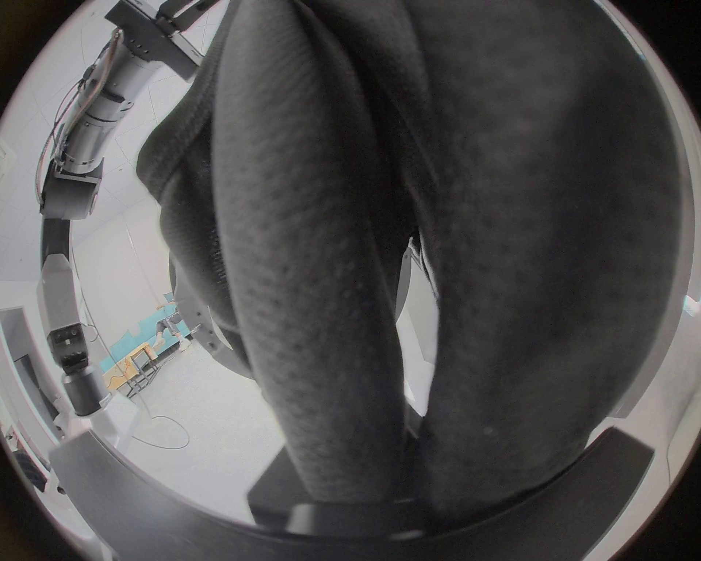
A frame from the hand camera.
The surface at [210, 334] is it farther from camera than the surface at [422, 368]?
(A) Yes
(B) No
B
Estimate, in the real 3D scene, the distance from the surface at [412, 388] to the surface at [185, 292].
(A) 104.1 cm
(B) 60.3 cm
B
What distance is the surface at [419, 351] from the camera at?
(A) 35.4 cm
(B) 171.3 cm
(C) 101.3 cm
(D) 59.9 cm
D
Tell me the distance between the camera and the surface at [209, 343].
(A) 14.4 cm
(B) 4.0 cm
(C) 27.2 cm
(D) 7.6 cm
C
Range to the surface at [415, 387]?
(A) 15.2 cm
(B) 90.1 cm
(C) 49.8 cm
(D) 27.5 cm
C
